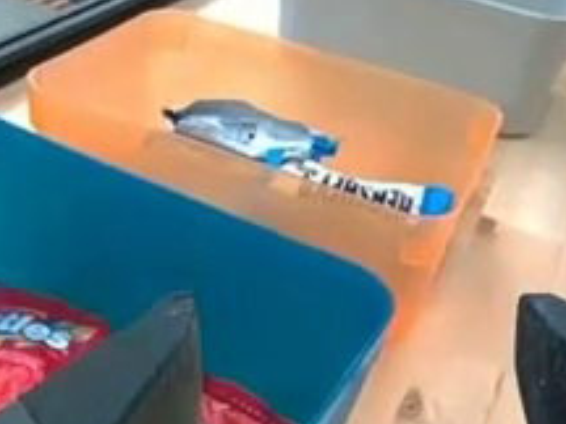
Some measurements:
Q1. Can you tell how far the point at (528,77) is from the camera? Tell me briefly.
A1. 19.5 inches or so.

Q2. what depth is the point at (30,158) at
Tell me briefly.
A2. Close to 12.0 inches.

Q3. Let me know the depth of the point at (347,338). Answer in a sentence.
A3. Its depth is about 10.4 inches.

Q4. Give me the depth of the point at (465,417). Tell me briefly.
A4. Close to 12.3 inches.

